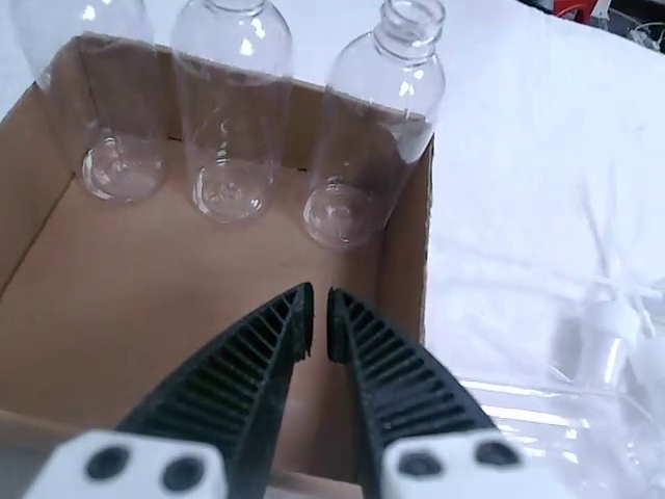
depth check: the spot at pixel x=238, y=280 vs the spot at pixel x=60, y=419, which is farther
spot at pixel x=238, y=280
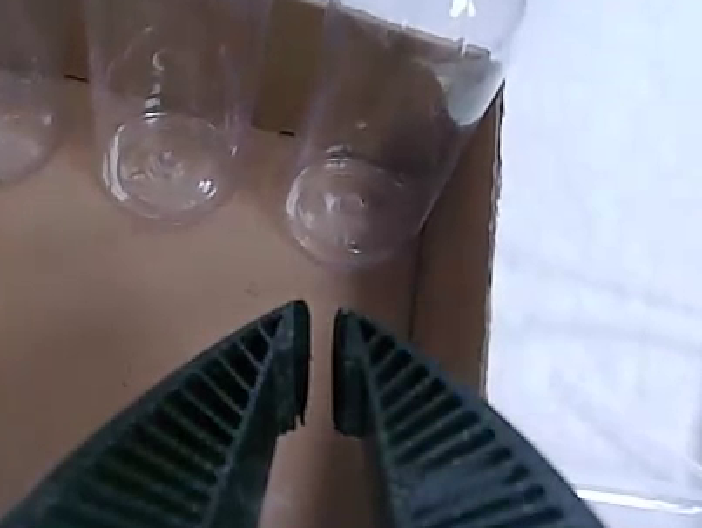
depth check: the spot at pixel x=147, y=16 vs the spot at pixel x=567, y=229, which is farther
spot at pixel x=567, y=229
